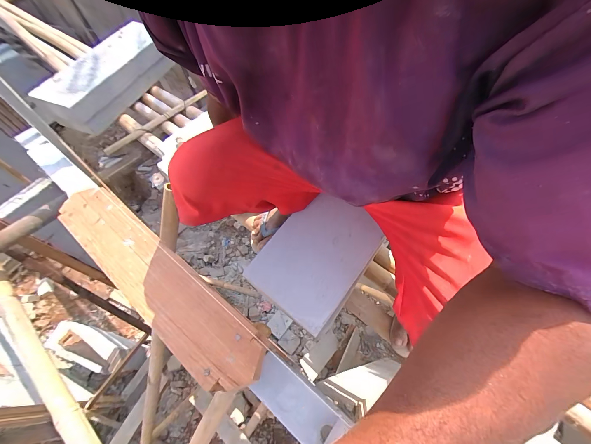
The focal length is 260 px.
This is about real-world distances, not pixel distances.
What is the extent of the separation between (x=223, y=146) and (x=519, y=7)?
1.262 feet

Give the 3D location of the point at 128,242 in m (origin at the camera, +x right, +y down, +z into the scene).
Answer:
(-0.327, 0.041, 0.504)

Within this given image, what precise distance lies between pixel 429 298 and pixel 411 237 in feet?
0.28

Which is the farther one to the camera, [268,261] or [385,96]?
[268,261]

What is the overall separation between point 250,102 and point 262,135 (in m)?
0.07

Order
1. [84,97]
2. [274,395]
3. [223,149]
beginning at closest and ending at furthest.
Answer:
[223,149] < [274,395] < [84,97]

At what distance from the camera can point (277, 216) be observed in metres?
0.80

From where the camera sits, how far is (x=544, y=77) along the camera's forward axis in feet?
0.37

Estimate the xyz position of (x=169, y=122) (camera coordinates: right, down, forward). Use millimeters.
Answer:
(-570, -448, 1165)

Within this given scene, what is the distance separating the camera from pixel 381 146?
20.1 centimetres

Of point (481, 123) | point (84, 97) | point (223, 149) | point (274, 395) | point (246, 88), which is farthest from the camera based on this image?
point (84, 97)

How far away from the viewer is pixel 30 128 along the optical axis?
1.05m

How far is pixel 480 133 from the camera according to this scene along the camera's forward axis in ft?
0.49

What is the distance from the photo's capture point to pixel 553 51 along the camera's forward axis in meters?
0.11

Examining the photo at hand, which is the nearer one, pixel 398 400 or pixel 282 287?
pixel 398 400

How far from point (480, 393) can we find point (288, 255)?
439 mm

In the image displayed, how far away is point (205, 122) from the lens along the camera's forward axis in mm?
1093

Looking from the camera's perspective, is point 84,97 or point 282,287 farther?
point 84,97

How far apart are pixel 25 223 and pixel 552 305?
4.626 feet

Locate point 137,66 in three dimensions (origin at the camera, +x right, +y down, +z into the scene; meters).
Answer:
(-0.745, -0.734, 1.214)

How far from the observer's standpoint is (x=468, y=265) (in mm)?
313

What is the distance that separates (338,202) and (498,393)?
1.629 ft

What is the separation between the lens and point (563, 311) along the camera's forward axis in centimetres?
15.7
